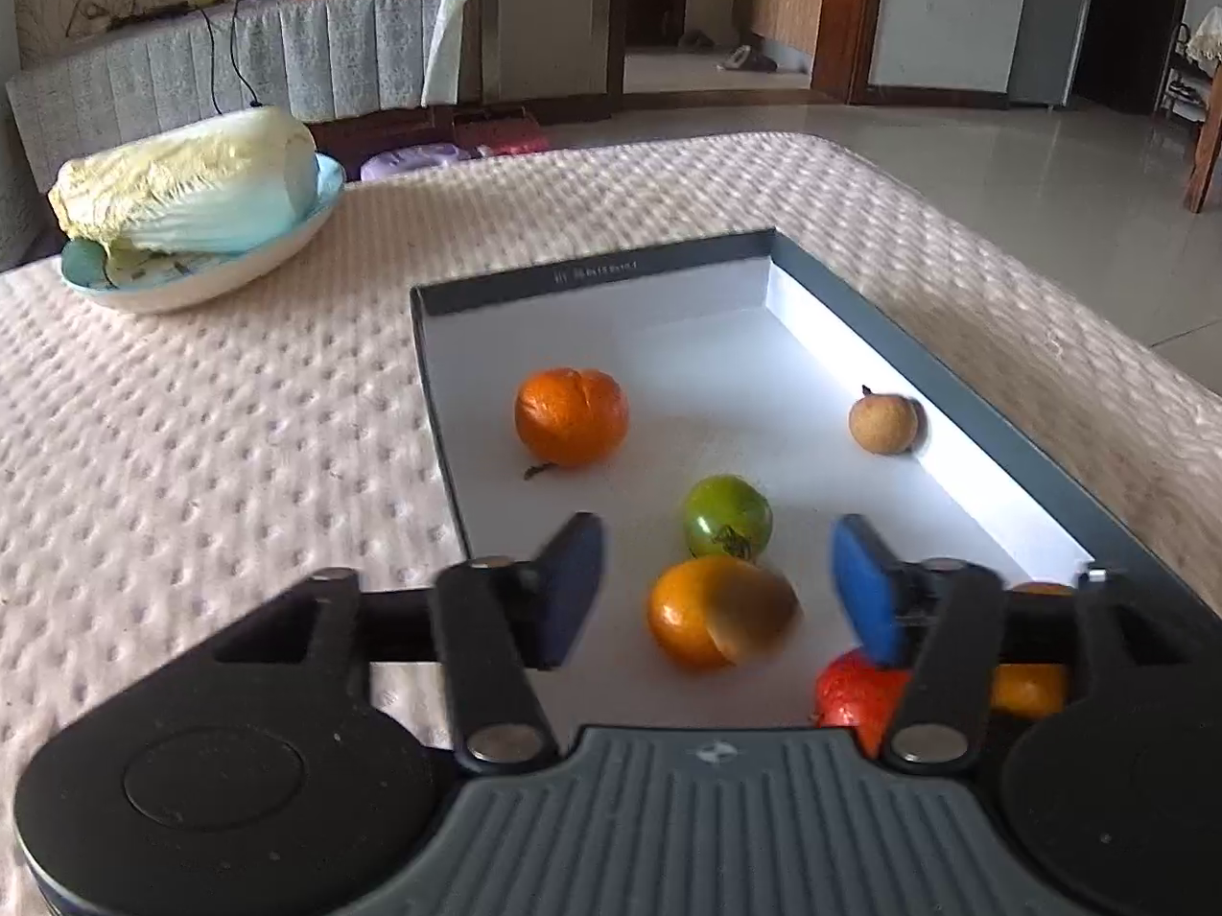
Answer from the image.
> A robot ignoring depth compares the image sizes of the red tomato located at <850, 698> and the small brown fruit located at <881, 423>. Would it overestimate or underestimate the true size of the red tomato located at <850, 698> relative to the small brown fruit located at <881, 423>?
overestimate
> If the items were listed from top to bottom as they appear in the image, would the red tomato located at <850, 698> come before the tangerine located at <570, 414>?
no
